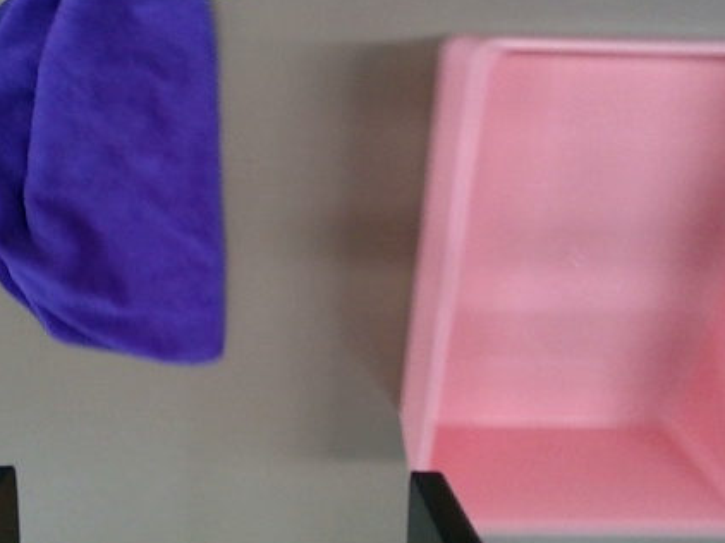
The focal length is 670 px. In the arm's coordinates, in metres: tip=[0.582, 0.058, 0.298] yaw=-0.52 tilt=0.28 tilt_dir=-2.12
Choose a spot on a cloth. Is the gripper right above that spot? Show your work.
Cloth: pixel (98, 170)
Spot straight below the gripper: (245, 155)
Gap right in the image ≈ -0.097 m
Gap up in the image ≈ -0.006 m
Image right, in the arm's axes = (cos(yaw), sin(yaw)) = (cos(-0.52), sin(-0.52)) = (0.868, -0.497)
Image up, in the arm's axes = (-sin(yaw), cos(yaw)) = (0.497, 0.868)
Move = gap right * image right + gap up * image up = -0.097 * (0.868, -0.497) + (-0.006) * (0.497, 0.868) = (-0.087, 0.043) m
Target = tip + move = (0.582, 0.058) + (-0.087, 0.043) = (0.495, 0.101) m
Distance to move = sqrt((-0.087)^2 + 0.043^2) = 0.097 m
Lined up (within 0.02 m)? 0.097 >= 0.02, so no
